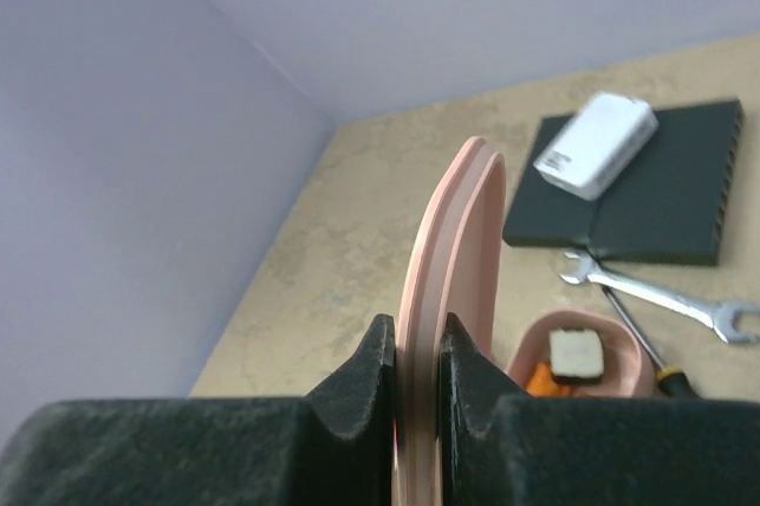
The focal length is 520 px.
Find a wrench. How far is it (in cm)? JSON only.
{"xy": [715, 313], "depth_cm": 37.9}
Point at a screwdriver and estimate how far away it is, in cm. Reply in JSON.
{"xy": [670, 377], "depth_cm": 36.2}
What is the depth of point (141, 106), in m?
0.737
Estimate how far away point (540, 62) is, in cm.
65.3
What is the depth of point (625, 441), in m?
0.032
